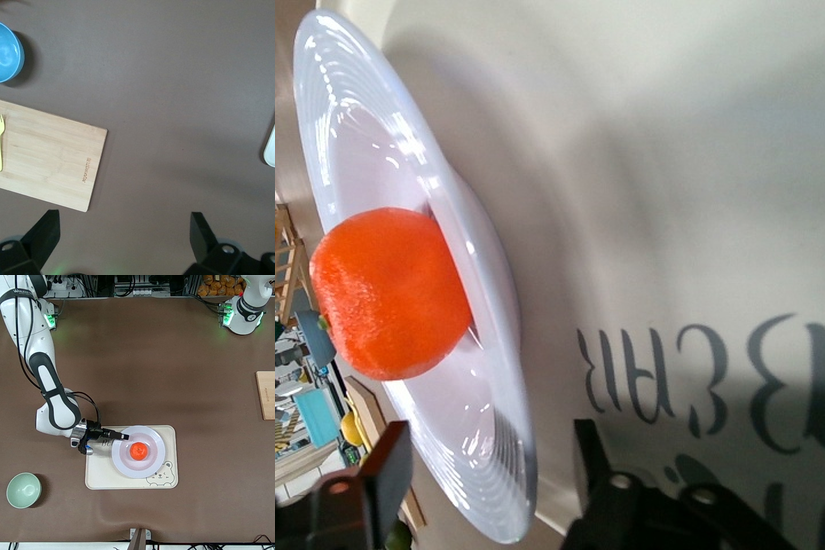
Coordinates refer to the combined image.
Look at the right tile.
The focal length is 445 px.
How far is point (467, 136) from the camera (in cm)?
17.0
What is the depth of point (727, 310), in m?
0.098
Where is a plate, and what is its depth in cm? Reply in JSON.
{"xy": [437, 172], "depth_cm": 10.7}
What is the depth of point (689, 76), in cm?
8.7
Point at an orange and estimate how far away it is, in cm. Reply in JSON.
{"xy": [385, 293], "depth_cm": 15.9}
